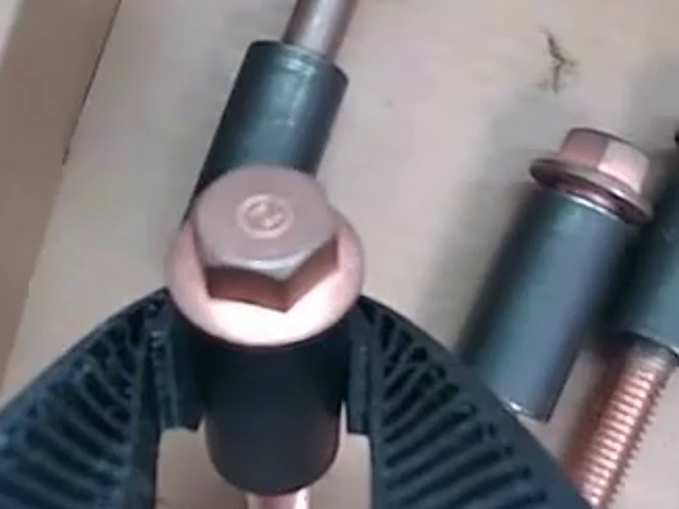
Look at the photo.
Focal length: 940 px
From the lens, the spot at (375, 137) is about 167 mm away.
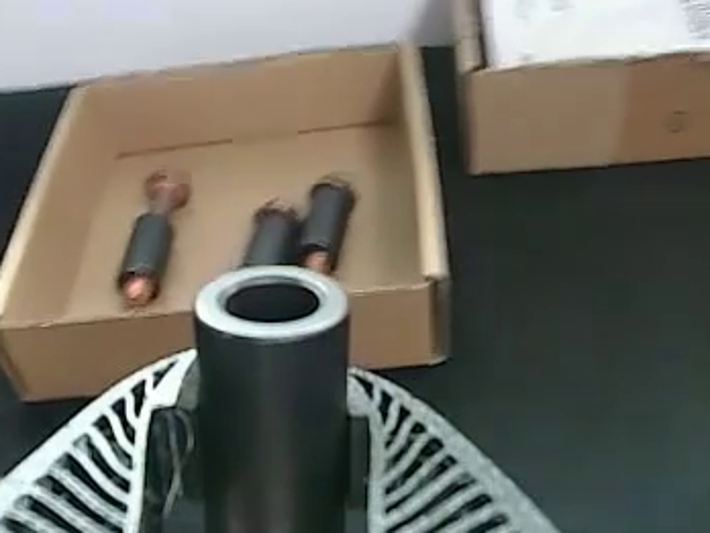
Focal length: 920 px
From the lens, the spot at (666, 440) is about 297 mm away.
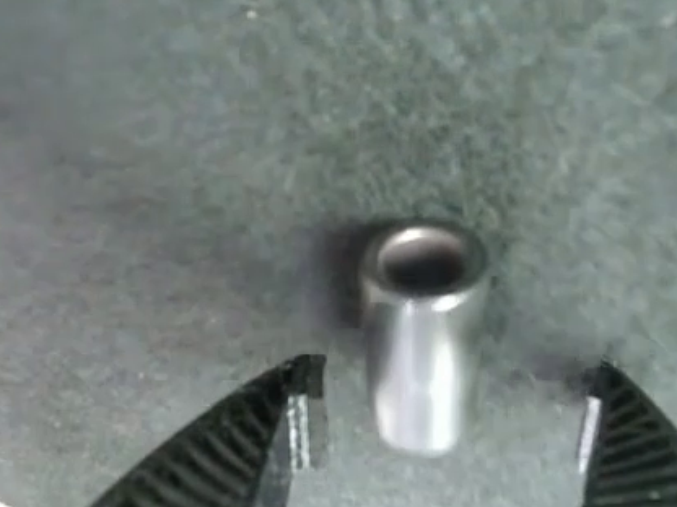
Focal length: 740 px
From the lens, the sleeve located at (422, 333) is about 114 mm away.
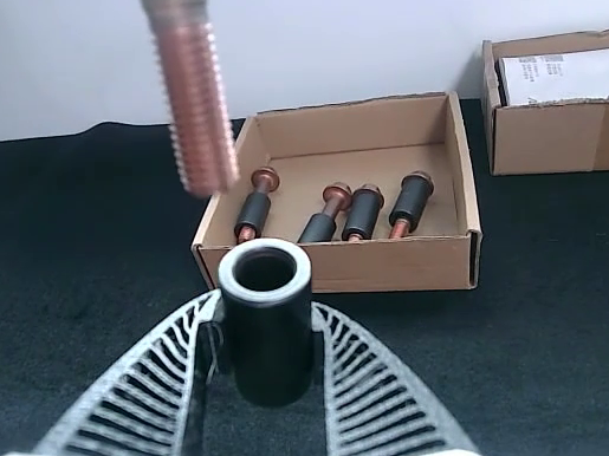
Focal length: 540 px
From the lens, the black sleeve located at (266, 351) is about 119 mm away.
